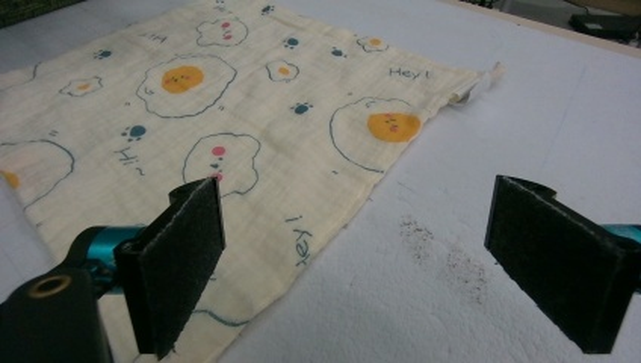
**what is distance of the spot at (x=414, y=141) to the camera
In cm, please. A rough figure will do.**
22cm

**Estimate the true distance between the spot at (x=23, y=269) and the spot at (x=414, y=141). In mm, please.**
226mm

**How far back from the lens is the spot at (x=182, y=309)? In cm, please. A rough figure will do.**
7cm

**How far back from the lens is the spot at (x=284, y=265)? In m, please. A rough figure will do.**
0.16m

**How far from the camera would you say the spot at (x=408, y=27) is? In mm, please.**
326mm

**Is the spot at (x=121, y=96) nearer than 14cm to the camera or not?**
no

